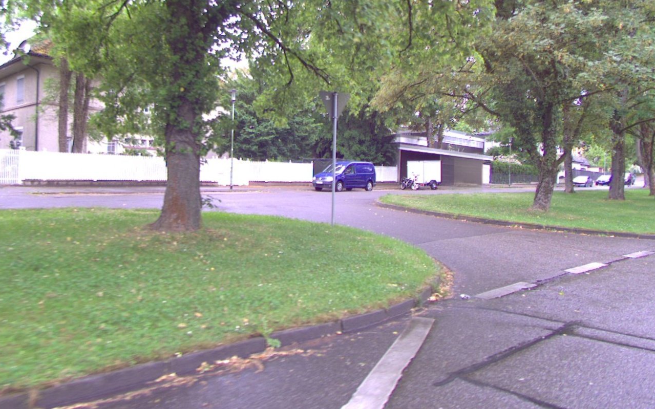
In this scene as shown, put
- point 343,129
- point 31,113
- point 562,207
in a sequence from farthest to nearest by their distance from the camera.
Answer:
point 343,129 → point 31,113 → point 562,207

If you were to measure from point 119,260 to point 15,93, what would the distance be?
3024 centimetres

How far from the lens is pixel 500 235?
42.7 feet

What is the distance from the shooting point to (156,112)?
7.94m

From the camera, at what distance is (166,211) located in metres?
8.33

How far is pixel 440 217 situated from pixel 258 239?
28.7 feet

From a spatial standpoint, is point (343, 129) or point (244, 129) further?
point (343, 129)

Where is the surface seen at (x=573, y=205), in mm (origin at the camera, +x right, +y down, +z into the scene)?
(10497, -2, 23438)

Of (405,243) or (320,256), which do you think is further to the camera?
(405,243)

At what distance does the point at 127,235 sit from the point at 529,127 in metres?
15.9

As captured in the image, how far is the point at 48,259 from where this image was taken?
20.1ft

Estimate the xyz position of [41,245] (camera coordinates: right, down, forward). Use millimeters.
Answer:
(-4000, 571, 6717)

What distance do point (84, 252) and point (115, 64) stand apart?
6.09 metres

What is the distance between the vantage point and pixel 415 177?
36.9 meters

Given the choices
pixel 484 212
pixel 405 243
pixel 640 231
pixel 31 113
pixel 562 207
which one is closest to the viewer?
pixel 405 243

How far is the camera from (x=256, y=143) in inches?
1248

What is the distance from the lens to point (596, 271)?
9.24 meters

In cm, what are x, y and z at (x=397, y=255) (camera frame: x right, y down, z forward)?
(116, 82, 887)

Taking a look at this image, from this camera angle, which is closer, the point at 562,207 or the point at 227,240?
the point at 227,240

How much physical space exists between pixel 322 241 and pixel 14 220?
577 centimetres

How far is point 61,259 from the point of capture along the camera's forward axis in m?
6.05

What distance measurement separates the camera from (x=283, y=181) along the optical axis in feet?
108

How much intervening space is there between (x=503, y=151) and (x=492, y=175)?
15518 mm
